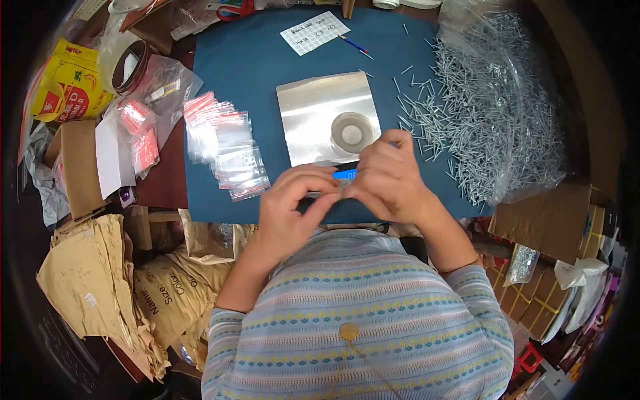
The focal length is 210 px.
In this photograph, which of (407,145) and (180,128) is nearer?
(407,145)

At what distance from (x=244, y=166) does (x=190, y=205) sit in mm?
157

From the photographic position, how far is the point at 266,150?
1.147 feet

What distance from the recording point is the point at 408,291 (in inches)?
7.45

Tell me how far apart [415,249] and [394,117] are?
283 millimetres

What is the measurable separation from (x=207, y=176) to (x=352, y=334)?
37.1 centimetres

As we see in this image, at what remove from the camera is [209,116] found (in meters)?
0.34

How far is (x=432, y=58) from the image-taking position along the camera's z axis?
0.32m

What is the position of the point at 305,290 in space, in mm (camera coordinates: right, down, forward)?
(-15, 98, 203)

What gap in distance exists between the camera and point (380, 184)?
17.8cm

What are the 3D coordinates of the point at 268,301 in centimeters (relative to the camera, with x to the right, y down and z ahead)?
(-5.8, 11.7, 20.6)

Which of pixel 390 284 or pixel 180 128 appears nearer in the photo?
pixel 390 284

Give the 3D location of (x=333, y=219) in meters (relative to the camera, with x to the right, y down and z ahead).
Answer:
(0.025, 0.039, 0.392)

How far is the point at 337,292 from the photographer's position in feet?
0.66

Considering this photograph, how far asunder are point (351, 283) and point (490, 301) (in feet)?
0.67

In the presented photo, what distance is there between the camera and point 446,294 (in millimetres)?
184

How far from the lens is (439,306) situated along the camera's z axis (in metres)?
0.17

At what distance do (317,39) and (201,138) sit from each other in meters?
0.31

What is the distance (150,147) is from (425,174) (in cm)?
59.9

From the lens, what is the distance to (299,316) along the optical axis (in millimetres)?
182
